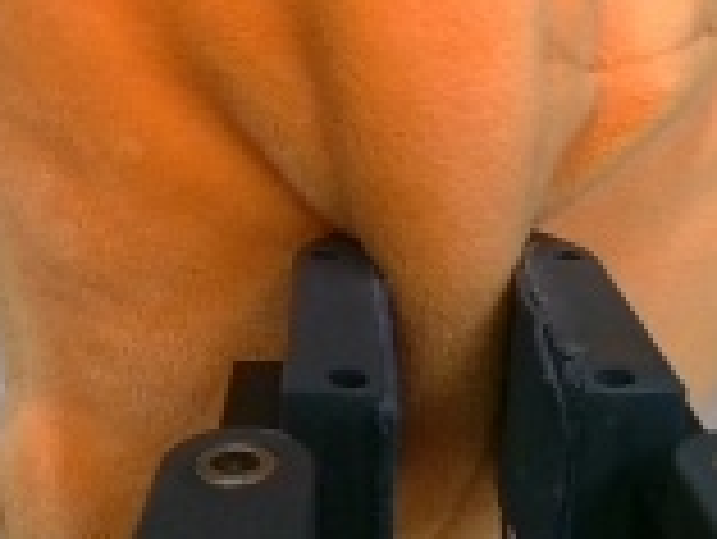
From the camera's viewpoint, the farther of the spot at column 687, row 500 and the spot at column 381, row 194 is the spot at column 381, row 194.
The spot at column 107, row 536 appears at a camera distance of 10.6 cm.
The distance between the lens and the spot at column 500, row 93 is 8.8 cm.
